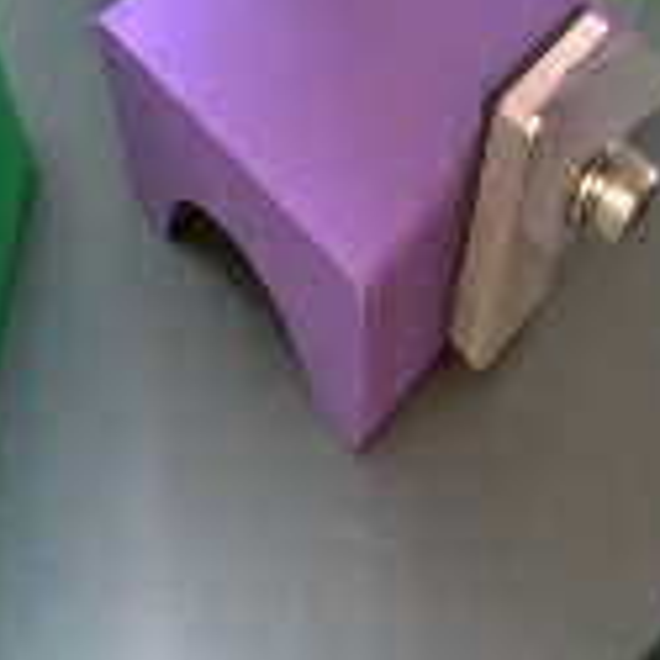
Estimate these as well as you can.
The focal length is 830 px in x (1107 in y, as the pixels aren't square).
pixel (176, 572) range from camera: 126 mm
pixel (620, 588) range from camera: 124 mm
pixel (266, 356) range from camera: 143 mm
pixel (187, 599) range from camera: 125 mm
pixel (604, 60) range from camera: 106 mm
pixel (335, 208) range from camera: 119 mm
